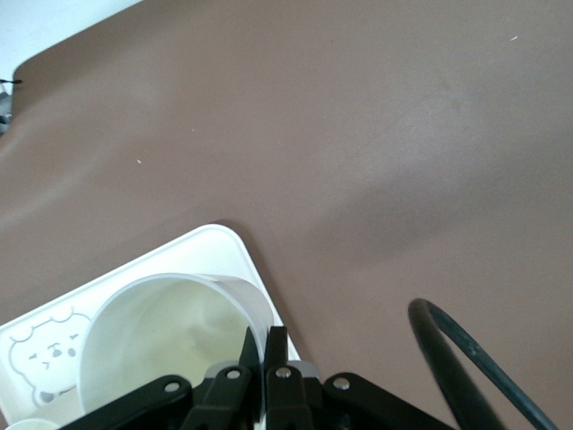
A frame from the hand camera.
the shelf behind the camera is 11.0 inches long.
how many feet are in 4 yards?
there are 12 feet in 4 yards.
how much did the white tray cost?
can't tell from the photo
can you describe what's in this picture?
a white cup and a white tray with a cartoon animal face on it sit on a brown surface, with a black gripper at the bottom and a dark curved cable-like thing on the right.
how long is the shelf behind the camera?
11.0 inches
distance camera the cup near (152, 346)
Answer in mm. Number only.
165
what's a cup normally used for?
holding drinks
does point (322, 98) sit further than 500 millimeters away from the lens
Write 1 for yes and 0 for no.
0
